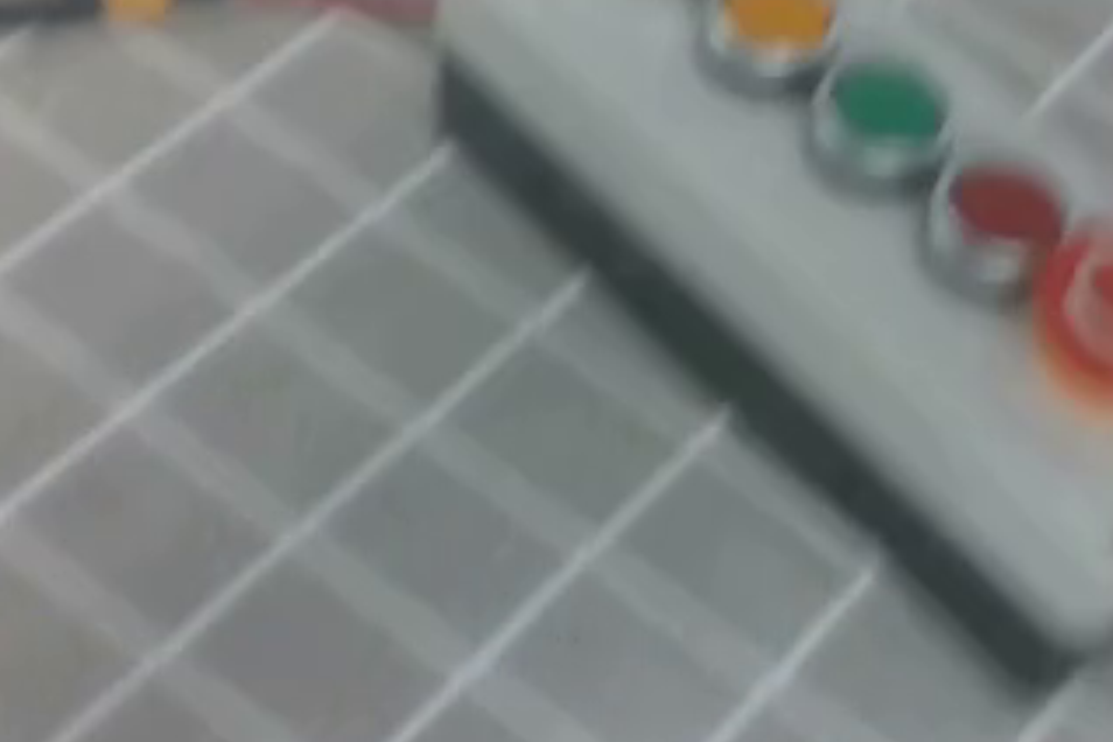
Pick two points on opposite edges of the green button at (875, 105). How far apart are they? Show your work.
True span: about 2.3 cm
Opposite edges: (831, 105), (943, 105)
Span in the image = 943 - 831 = 112 px
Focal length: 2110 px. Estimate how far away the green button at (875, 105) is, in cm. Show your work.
Depth = focal length * true span / span in the image = 2110 * 2.3 / 112 = 43.3 cm
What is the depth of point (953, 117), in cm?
42.8
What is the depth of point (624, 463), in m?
0.463
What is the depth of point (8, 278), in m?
0.474
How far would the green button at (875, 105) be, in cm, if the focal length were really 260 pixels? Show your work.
Depth = focal length * true span / span in the image = 260 * 2.3 / 112 = 5.3 cm
